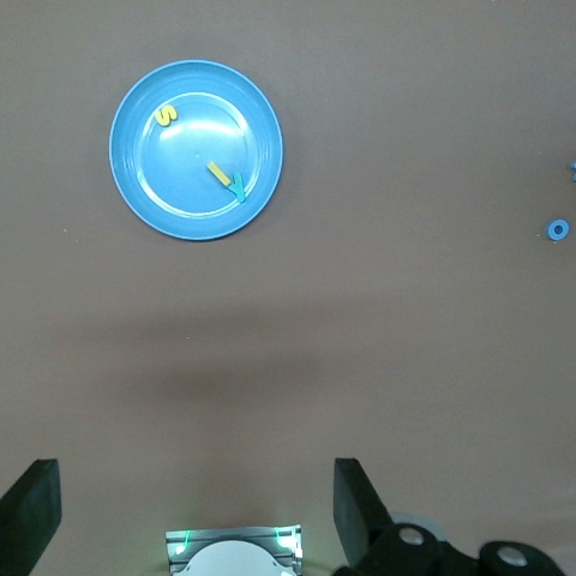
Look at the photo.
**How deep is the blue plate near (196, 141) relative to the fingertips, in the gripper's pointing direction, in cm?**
Close to 39.8cm.

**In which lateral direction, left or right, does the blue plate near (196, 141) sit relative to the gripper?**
The blue plate near (196, 141)? left.

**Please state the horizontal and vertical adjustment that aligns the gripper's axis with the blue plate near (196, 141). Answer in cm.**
You'd move 2.8cm to the left and 20.6cm up.

